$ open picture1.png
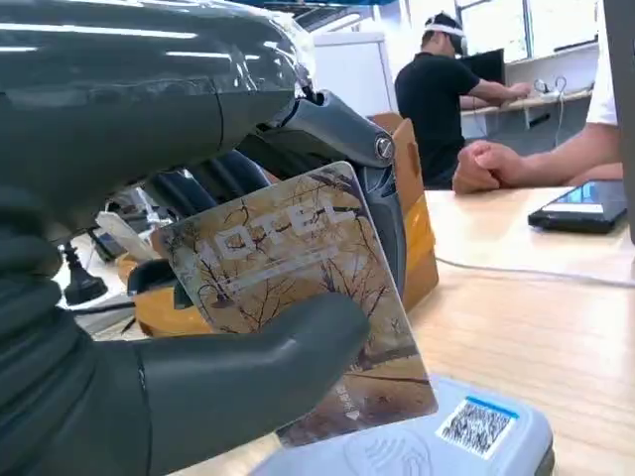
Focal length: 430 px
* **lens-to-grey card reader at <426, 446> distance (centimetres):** 14.6
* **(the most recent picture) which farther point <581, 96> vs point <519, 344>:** point <581, 96>
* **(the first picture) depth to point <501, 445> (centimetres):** 13.7
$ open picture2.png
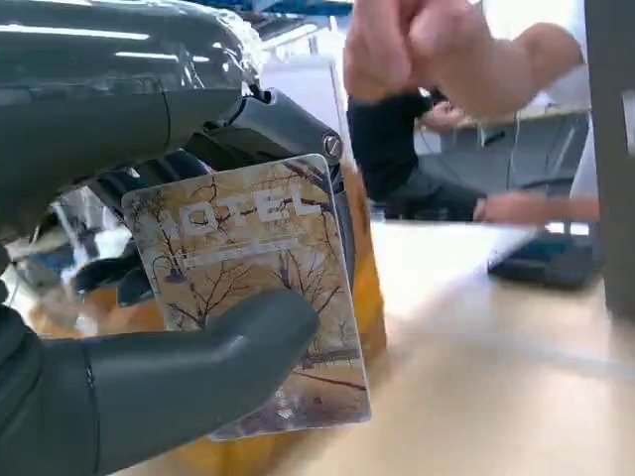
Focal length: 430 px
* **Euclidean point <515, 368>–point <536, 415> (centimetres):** 4.3
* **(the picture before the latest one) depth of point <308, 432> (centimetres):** 14.7
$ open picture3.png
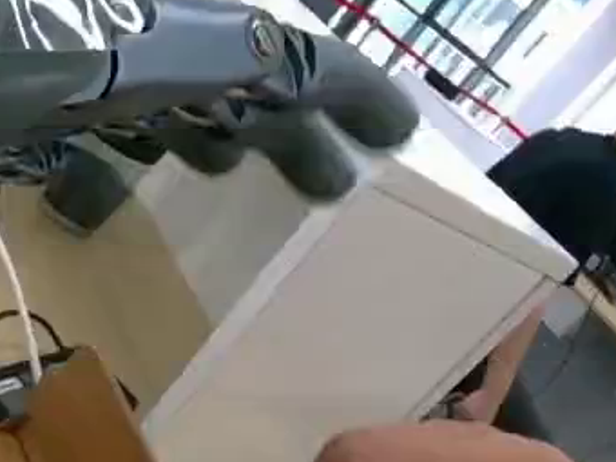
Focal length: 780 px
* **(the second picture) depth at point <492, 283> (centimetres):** 38.9
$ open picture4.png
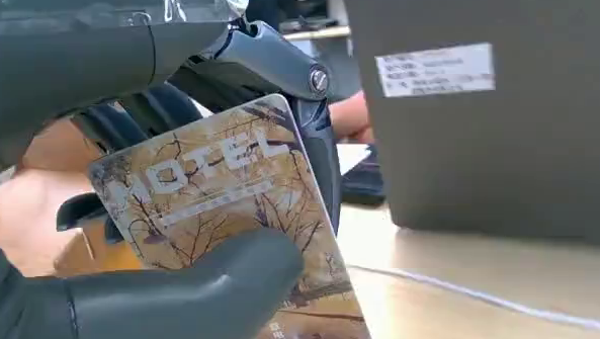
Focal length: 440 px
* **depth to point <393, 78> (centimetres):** 27.5
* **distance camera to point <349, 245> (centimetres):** 35.3
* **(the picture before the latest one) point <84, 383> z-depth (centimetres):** 28.5
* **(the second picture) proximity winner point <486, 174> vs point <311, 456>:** point <311, 456>
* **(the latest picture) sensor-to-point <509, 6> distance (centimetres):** 22.8
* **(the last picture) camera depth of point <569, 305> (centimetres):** 25.7
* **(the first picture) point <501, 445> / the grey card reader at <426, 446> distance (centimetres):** 2.5
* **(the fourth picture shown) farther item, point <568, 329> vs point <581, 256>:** point <581, 256>
